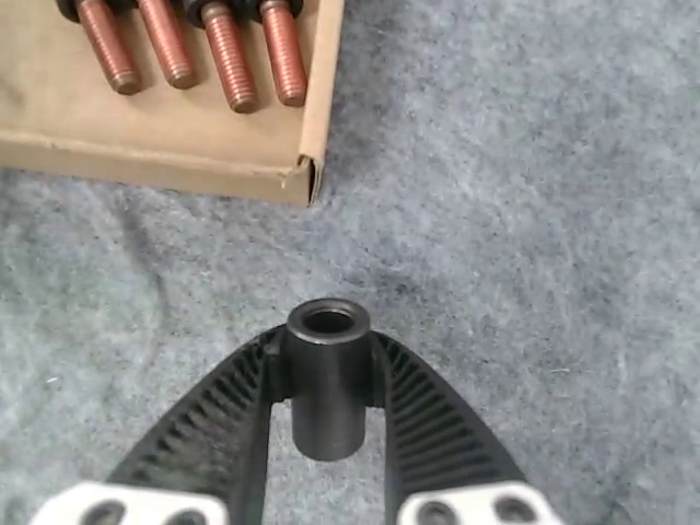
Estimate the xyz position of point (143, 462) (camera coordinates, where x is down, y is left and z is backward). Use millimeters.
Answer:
(33, 36, -82)

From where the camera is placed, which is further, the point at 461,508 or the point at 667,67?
the point at 667,67

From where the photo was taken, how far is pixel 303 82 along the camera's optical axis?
0.524 ft

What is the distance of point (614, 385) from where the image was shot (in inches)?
6.00

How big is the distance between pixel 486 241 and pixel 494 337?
0.03 m

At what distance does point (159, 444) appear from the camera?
86 mm

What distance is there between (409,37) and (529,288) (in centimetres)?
9.8

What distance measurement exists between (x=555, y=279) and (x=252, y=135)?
10.9 cm

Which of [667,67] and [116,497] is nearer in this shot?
[116,497]

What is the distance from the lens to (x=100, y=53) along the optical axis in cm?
15.5

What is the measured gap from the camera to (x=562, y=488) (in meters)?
0.15

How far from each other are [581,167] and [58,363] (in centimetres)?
17.7

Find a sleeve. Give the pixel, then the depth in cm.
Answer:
(326,399), 11.6 cm

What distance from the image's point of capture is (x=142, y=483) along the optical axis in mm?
77

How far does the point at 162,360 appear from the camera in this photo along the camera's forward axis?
14.6 centimetres

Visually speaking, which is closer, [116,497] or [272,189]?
[116,497]

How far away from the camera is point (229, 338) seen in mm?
149

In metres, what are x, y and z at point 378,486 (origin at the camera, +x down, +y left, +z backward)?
(0.065, -0.005, -0.144)
